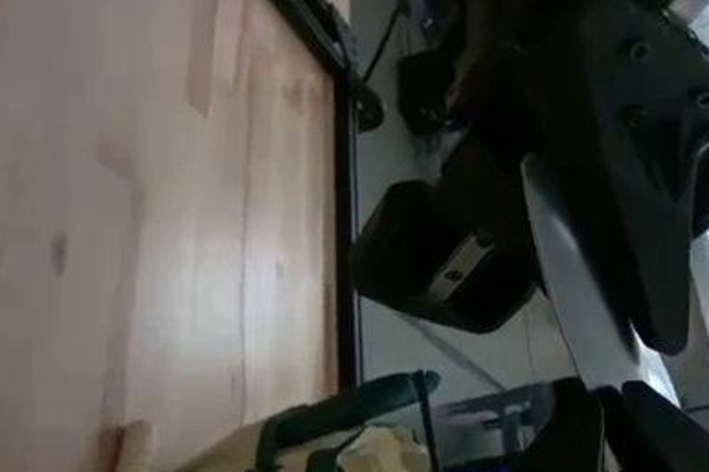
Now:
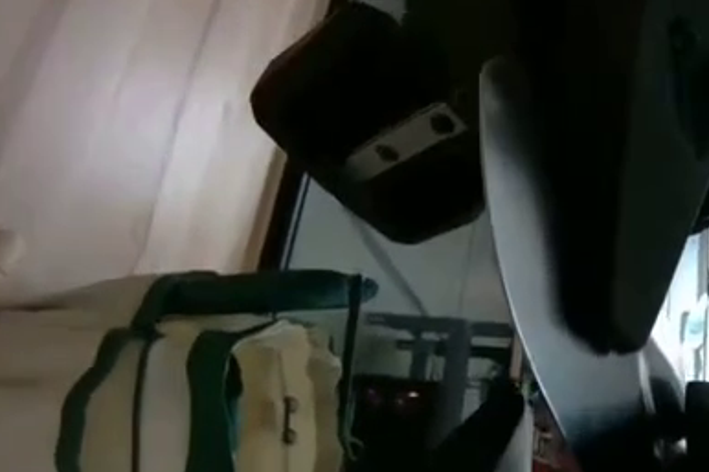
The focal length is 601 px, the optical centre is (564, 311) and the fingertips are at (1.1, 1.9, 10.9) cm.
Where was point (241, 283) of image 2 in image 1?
[330, 407]
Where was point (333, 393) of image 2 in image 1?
out of view
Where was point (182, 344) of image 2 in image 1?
[298, 469]
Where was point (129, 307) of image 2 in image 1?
[250, 452]
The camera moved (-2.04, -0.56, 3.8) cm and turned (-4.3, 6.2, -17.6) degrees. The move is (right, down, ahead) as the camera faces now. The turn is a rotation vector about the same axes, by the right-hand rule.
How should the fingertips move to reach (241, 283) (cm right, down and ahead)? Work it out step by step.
Same point in image 1: (330, 407)
Lens distortion: small
Without the rotation = (330, 407) rotated by (4.3, -6.2, 17.6) degrees = (241, 277)
Disparity in y = 277 − 283 = -6 px, too small to triangulate
Depth ≈ 26.5 cm
Right of the camera ≈ -14.4 cm
Down from the camera ≈ -1.2 cm
From the fingertips = (right, down, depth) − fingertips = (-14.4, -1.2, 26.5) − (1.1, 1.9, 10.9) = (-15.5, -3.1, 15.6) cm
Between the fingers? no
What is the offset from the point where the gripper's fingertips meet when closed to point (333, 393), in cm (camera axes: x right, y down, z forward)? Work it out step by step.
Same point in image 1: out of view, so can't triangulate
Depth ≈ 33.0 cm
Right of the camera = (x − centre x) × depth / focal length = (333 − 564) × 33.0 / 601 = -12.7 cm
Down from the camera = (y − centre y) × depth / focal length = (393 − 311) × 33.0 / 601 = 4.5 cm
From the fingertips = (right, down, depth) − fingertips = (-12.7, 4.5, 33.0) − (1.1, 1.9, 10.9) = (-13.8, 2.6, 22.1) cm
Between the fingers? no
